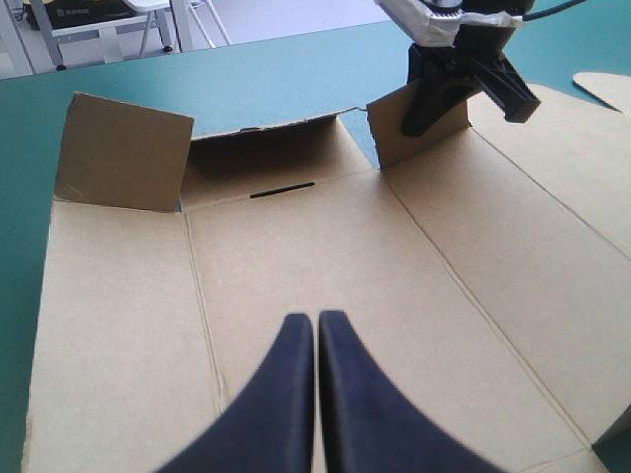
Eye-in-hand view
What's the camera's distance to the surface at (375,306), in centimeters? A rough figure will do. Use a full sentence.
From the viewpoint of this photo, the surface at (375,306) is 36cm away.
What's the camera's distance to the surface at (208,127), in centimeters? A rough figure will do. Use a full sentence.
From the viewpoint of this photo, the surface at (208,127) is 55cm away.
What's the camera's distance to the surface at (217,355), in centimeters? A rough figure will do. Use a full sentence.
From the viewpoint of this photo, the surface at (217,355) is 33cm away.
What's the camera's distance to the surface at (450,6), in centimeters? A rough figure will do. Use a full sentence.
From the viewpoint of this photo, the surface at (450,6) is 38cm away.
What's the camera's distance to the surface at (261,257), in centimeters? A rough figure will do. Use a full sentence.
From the viewpoint of this photo, the surface at (261,257) is 40cm away.
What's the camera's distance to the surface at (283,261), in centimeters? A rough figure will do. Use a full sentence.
From the viewpoint of this photo, the surface at (283,261) is 40cm away.
